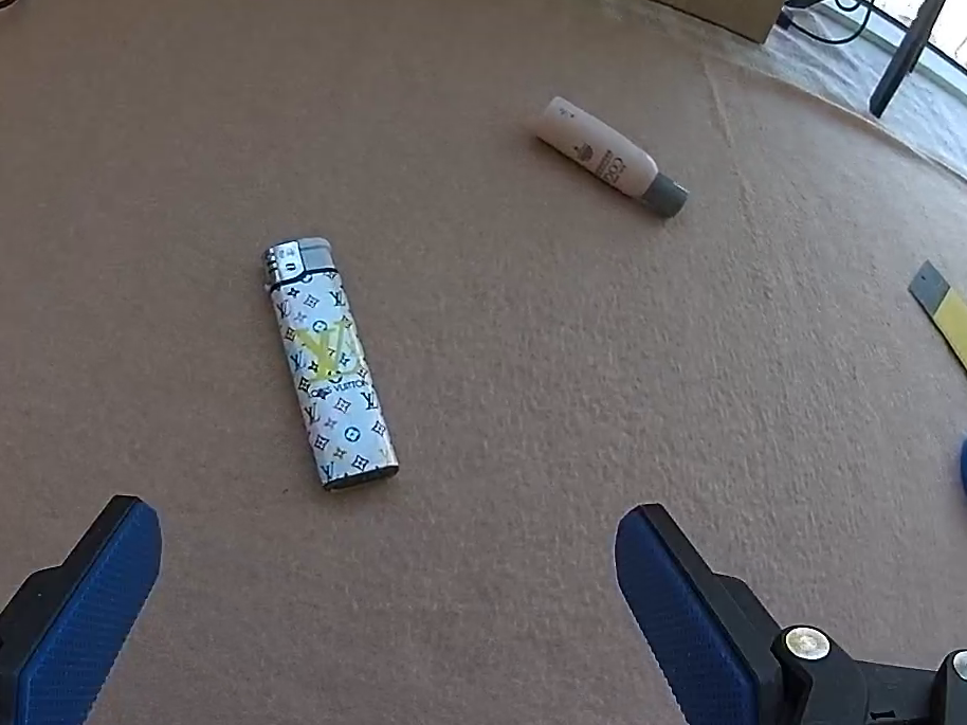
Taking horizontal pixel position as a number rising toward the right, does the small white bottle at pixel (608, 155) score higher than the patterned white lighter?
yes
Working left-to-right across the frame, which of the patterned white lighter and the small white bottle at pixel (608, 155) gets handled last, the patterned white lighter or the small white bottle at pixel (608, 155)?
the small white bottle
